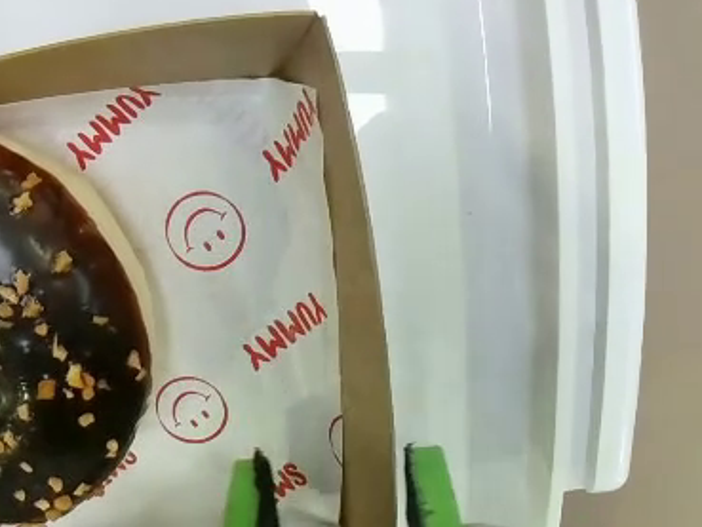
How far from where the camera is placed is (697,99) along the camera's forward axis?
5.99 inches

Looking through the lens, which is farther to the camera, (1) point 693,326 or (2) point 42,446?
(1) point 693,326

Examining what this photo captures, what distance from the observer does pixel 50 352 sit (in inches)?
4.60

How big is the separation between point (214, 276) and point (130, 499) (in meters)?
0.064

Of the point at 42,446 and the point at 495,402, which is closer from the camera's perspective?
the point at 42,446

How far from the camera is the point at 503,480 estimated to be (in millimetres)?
161

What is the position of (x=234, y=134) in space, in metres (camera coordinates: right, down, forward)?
(-0.023, -0.026, 0.136)

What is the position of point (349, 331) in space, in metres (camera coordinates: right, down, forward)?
(0.000, 0.014, 0.144)

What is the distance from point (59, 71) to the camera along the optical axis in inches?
4.76

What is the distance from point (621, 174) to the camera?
0.420 feet

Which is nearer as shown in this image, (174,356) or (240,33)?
(240,33)

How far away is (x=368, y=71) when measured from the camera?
134 mm

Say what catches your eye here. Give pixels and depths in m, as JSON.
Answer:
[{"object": "box", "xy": [362, 328], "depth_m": 0.137}]

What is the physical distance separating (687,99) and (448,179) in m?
0.068

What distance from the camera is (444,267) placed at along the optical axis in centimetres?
14.6

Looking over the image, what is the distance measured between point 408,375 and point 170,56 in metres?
0.085

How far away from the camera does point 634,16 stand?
121 millimetres

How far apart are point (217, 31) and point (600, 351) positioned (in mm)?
99
